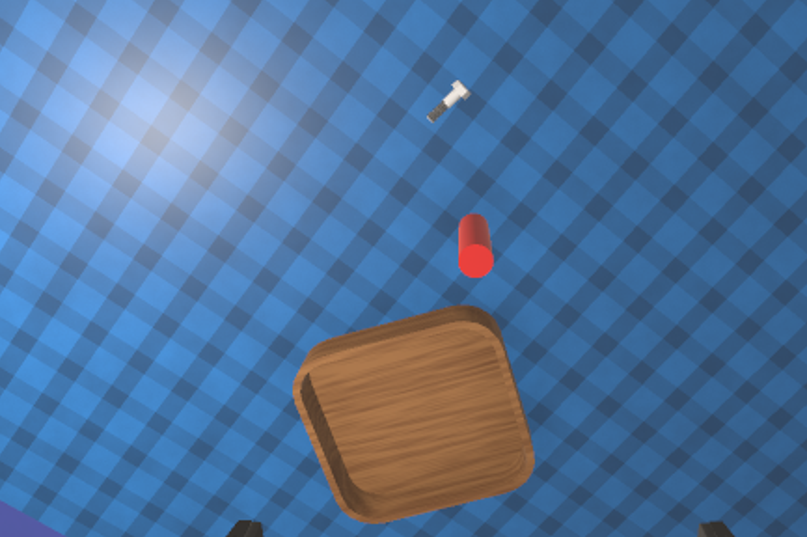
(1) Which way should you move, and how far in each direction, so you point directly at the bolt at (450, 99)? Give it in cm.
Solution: Left 2.0 centimeters; up 5.5 centimeters.
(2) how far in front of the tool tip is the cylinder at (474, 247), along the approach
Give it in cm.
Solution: 26.4 centimeters.
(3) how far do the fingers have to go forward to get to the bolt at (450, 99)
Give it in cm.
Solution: 33.6 centimeters.
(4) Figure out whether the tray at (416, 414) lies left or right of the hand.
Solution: Left.
